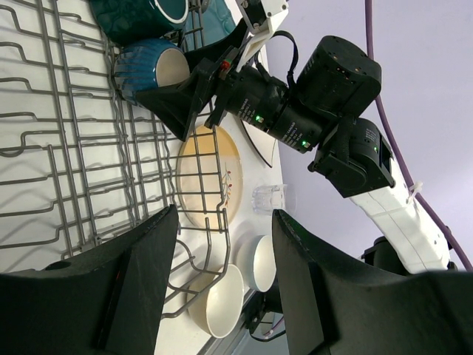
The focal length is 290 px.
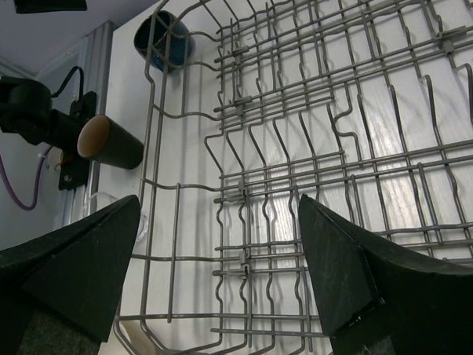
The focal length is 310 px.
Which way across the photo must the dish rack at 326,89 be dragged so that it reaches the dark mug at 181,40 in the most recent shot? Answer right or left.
left
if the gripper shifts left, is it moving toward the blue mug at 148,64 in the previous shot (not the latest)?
yep
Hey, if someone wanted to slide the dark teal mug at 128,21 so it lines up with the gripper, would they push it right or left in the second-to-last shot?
right
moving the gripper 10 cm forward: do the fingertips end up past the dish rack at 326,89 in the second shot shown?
nope
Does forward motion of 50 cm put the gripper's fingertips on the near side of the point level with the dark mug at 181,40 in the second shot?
nope
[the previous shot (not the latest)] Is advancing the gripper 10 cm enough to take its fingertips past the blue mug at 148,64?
nope
